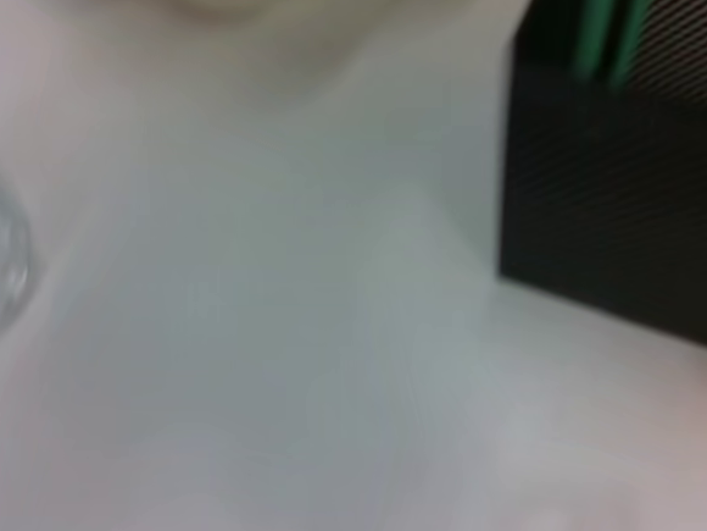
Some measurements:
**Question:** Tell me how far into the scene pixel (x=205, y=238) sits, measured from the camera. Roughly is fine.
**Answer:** around 25 cm

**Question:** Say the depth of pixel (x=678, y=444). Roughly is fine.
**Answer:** around 20 cm

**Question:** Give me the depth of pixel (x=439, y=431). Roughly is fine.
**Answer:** around 21 cm

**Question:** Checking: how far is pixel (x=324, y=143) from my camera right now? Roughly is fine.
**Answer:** around 25 cm

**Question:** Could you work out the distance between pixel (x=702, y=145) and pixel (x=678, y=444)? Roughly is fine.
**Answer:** around 11 cm

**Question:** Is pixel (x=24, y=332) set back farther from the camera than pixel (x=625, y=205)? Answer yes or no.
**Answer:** yes

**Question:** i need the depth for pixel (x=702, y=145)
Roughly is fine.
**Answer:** around 12 cm

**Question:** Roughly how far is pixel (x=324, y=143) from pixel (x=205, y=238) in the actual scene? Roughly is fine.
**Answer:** around 5 cm

